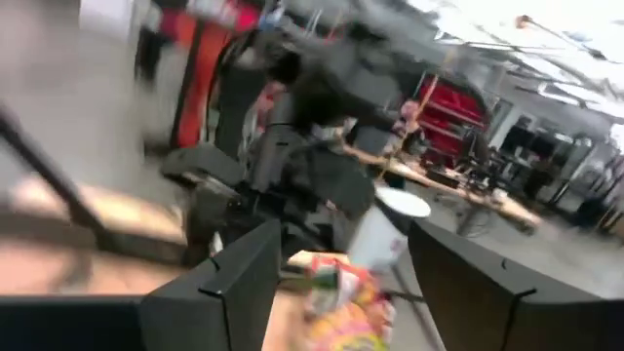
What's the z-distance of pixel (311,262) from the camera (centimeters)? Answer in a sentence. The camera is separated from pixel (311,262) by 57.7 cm.
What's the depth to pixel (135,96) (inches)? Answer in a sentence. From where the picture was taken, pixel (135,96) is about 134.6 in away.
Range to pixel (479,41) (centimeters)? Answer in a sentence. The distance from the camera to pixel (479,41) is 443.4 cm.
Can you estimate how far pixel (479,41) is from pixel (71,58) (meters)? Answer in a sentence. Going straight from pixel (71,58) to pixel (479,41) covers 5.281 m.
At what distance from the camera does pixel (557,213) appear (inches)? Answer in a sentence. Pixel (557,213) sits 203.1 in from the camera.
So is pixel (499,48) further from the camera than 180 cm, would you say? Yes
